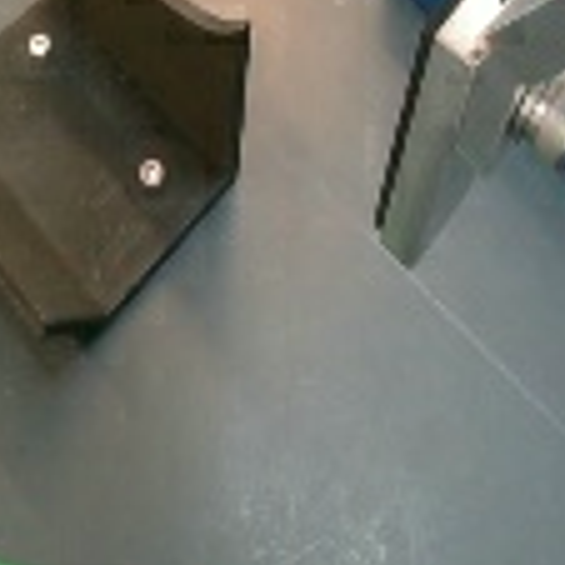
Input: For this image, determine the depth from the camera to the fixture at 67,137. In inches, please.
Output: 13.1 in or so.
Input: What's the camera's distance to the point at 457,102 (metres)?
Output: Its depth is about 0.115 m.
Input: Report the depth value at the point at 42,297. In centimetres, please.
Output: Close to 27.6 cm.
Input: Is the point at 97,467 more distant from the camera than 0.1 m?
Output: yes
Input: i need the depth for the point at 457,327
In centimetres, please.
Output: Around 32.9 cm.
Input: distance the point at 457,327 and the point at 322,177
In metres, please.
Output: Looks like 0.074 m.
